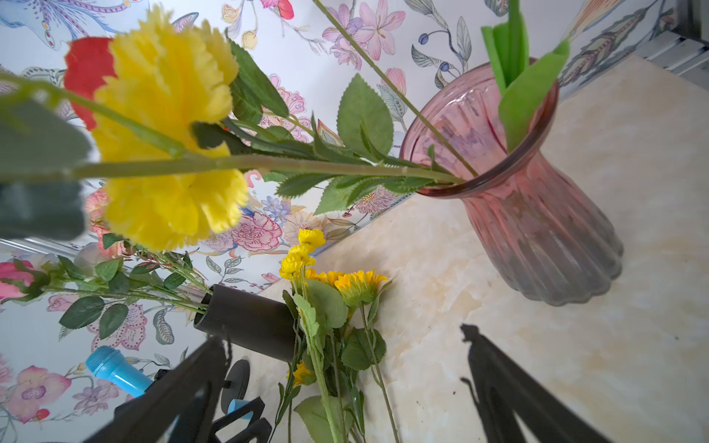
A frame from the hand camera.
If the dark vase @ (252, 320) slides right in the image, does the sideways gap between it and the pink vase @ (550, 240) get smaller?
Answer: Yes.
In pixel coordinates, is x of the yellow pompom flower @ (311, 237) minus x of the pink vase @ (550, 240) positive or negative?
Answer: Negative.
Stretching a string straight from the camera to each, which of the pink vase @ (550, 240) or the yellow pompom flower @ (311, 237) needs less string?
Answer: The pink vase.
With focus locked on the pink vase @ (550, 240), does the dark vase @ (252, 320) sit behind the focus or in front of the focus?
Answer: Behind the focus.
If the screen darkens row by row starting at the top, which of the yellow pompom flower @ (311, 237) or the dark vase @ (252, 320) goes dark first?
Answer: The yellow pompom flower.
